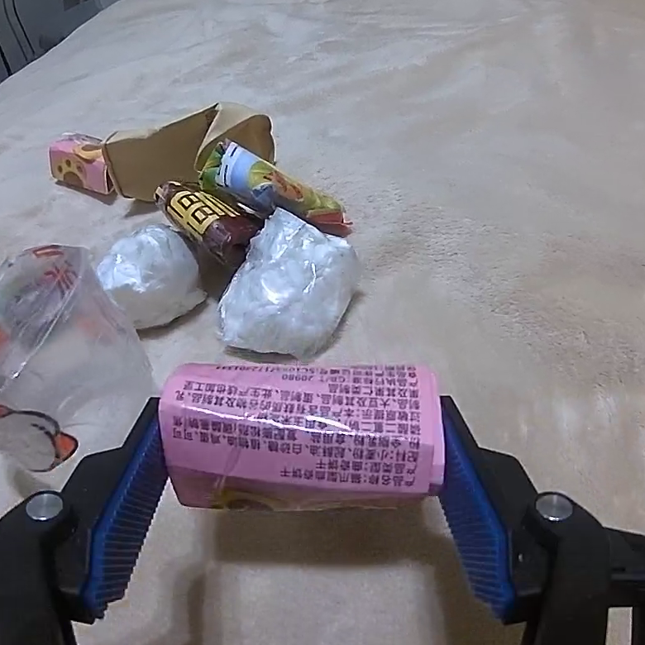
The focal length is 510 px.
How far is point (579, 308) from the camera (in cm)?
18.8
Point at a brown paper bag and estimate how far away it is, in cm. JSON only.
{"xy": [143, 159], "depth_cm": 27.5}
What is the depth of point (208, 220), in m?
0.21
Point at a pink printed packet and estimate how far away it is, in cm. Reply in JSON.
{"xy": [285, 438], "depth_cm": 10.0}
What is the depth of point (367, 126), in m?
0.30
